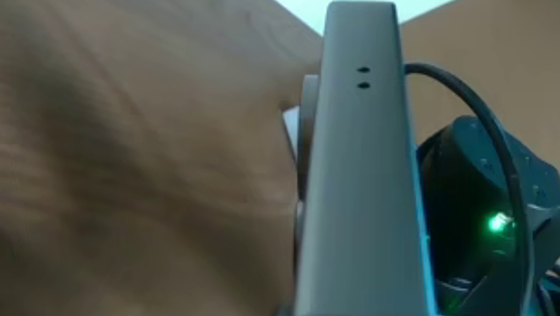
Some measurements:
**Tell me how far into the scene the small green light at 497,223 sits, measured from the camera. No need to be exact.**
222 mm

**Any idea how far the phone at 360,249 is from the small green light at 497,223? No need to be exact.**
161 mm

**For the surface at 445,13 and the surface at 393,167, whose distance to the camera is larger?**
The surface at 445,13

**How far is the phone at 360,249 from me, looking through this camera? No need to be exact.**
79 mm

